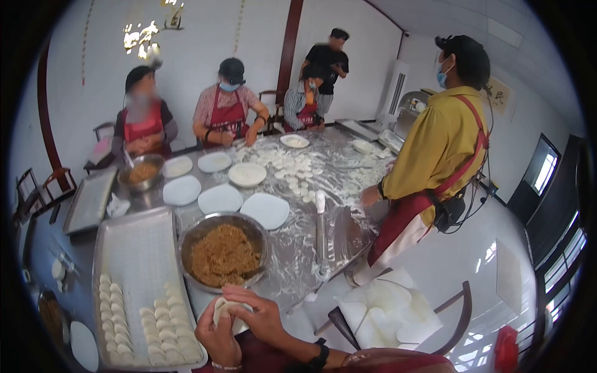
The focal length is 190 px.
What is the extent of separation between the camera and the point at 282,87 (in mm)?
2308

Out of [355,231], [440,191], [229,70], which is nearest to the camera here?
[440,191]

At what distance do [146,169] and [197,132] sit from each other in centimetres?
47.9

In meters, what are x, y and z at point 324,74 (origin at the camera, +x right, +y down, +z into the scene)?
(0.209, -0.961, 1.463)

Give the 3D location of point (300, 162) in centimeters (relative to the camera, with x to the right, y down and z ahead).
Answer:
(0.4, -12.8, 108.1)

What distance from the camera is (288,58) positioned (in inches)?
84.94

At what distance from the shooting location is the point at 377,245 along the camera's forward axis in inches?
29.33

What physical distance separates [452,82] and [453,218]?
47.9 centimetres

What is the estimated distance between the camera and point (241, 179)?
791 millimetres

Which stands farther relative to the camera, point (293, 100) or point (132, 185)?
point (293, 100)

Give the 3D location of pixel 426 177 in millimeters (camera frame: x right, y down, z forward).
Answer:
(383, -23, 493)

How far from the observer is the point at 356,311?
566 mm

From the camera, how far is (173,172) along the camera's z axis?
31.67 inches

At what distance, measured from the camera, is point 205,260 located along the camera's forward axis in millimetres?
444

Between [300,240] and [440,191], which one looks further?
[300,240]

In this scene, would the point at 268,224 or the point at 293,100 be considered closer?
the point at 268,224

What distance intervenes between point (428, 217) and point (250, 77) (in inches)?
87.89

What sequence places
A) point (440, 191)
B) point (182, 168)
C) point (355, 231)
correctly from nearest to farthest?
point (440, 191) < point (355, 231) < point (182, 168)

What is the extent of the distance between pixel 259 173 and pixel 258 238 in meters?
0.334

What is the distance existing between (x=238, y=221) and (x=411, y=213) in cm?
60.4

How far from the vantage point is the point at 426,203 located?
0.549 metres

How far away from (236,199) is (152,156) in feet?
1.722

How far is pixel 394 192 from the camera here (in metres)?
0.581
